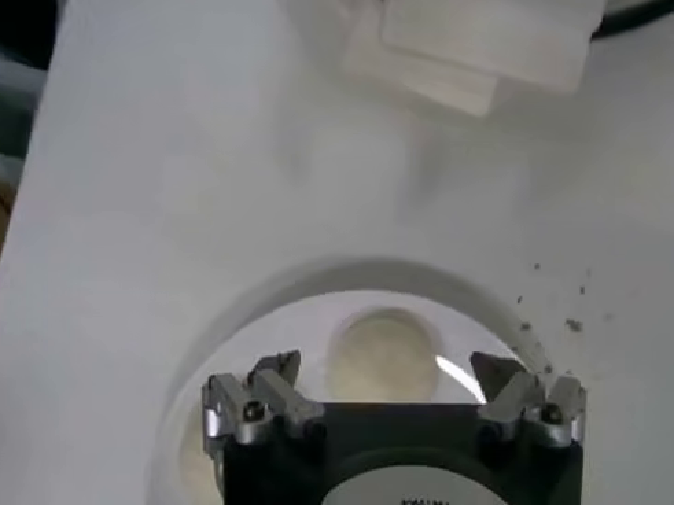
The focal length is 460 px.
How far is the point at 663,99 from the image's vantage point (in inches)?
14.30

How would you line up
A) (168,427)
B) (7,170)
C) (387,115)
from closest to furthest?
(168,427)
(387,115)
(7,170)

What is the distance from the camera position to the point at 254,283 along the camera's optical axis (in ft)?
1.164

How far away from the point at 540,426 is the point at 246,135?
29.4 cm

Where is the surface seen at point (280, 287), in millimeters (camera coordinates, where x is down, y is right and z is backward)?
(27, -43, -355)

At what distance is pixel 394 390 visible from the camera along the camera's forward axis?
1.112ft

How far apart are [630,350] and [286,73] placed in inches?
14.06

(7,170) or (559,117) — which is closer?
(559,117)

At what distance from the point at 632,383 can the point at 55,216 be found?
1.552 feet

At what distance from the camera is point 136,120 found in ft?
1.174

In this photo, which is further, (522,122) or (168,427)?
(522,122)

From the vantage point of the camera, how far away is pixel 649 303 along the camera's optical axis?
35.7 cm

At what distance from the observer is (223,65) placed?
360mm

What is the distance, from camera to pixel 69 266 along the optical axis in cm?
35.4

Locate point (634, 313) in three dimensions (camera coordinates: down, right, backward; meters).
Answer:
(0.050, 0.245, -0.357)

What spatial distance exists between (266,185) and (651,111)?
32.3 centimetres

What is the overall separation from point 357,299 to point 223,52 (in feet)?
0.714

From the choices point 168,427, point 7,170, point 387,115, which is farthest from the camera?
point 7,170

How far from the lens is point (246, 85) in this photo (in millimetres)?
360

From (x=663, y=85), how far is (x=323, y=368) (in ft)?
1.196

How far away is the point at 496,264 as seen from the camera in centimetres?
35.7

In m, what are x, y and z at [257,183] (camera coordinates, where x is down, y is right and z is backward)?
(-0.053, -0.061, -0.357)

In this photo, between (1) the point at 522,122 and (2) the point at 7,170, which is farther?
(2) the point at 7,170
